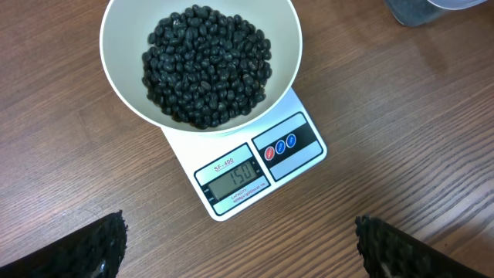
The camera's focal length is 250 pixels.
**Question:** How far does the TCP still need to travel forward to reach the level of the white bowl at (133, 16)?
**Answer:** 18.7 centimeters

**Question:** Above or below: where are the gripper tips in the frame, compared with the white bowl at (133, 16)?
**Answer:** Below

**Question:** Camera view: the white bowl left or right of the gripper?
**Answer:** Left

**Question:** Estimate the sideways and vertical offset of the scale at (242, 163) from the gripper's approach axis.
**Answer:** 0.5 centimeters left, 7.3 centimeters down

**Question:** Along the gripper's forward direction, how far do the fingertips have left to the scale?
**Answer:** 16.6 centimeters

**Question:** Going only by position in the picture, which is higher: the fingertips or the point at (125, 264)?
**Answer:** The fingertips

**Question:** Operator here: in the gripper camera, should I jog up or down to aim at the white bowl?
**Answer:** Up

